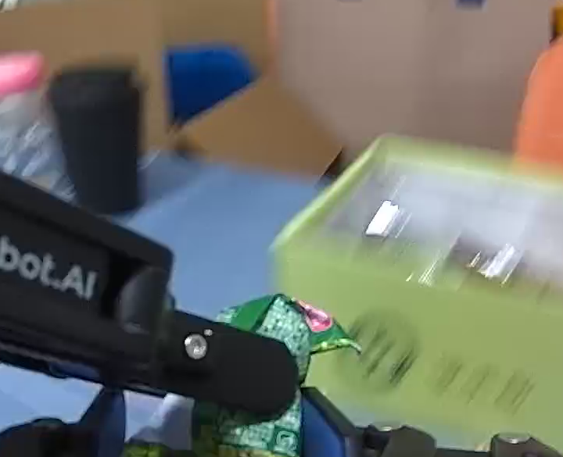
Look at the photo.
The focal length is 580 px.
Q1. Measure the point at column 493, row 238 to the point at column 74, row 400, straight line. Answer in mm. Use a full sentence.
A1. Measured in 3D, the distance from the point at column 493, row 238 to the point at column 74, row 400 is 280 millimetres.

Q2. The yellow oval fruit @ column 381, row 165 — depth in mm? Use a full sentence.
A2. I can't find the yellow oval fruit in this picture.

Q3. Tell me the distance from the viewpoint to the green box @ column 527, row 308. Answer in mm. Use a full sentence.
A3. The photo places the green box @ column 527, row 308 at a depth of 221 millimetres.

